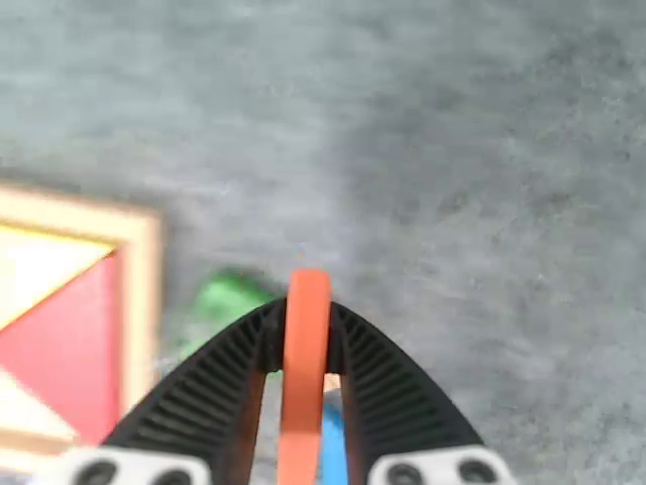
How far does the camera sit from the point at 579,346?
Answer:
16.4 cm
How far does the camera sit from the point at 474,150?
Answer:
13.8 cm
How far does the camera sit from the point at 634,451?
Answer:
18.3 cm
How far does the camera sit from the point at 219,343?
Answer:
10.3 cm
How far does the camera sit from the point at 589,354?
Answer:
16.5 cm
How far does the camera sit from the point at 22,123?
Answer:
14.1 cm
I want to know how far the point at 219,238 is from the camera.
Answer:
15.3 cm
